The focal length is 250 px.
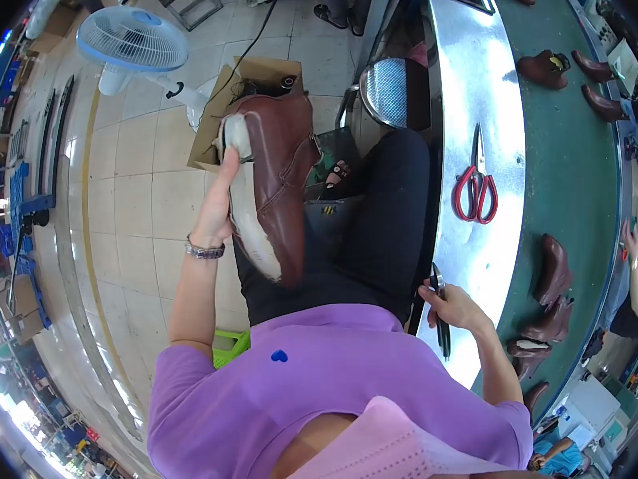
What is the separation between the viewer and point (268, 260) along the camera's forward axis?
30.3cm

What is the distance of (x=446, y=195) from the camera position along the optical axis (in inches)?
16.19

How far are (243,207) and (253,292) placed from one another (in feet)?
0.781

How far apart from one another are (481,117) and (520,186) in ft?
0.566

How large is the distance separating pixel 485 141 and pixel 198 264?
1.824 ft

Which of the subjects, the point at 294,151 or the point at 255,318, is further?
the point at 255,318

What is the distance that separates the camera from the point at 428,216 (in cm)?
43.5

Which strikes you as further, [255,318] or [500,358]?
[255,318]

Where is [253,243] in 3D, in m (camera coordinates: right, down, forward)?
(-0.082, 0.004, 0.299)

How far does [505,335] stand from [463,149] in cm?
49.6

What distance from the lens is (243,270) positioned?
1.592 ft

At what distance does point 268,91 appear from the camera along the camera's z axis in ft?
2.925

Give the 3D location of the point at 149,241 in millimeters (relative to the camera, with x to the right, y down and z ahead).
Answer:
(-1039, 8, 1243)

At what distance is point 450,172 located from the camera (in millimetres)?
402

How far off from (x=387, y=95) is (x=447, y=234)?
18.59 inches

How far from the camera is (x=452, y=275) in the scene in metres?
0.435

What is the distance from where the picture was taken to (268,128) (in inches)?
9.22

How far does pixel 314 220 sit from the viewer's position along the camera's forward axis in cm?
53.0

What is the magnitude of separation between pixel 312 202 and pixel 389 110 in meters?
0.393

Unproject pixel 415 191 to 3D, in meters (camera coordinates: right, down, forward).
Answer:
(0.186, -0.094, 0.441)
